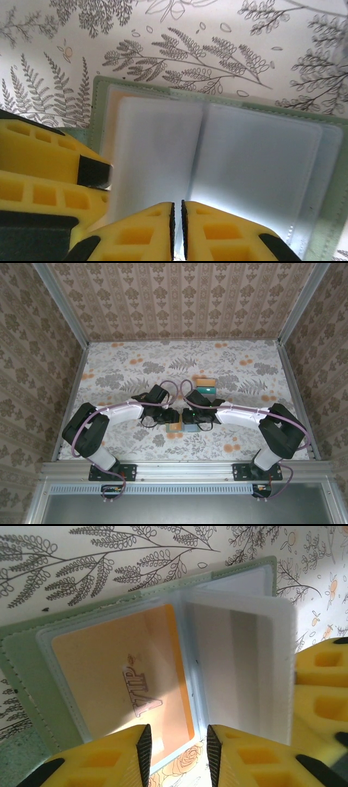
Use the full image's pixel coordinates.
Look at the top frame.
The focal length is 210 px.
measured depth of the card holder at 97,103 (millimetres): 156
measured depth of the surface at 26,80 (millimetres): 185
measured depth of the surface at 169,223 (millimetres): 74
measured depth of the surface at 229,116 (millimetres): 119
